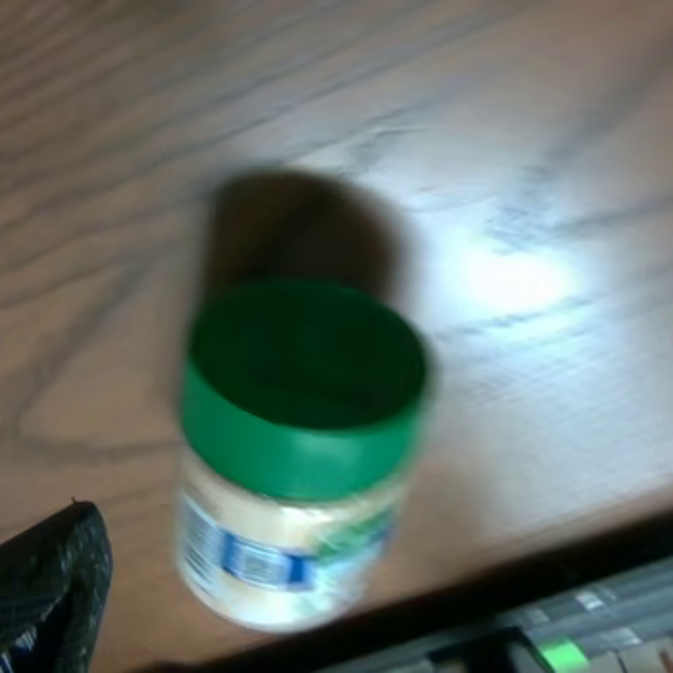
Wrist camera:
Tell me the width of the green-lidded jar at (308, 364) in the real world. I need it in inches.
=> 2.1in
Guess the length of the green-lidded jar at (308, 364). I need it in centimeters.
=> 9.2cm
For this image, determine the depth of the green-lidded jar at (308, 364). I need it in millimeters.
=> 150mm
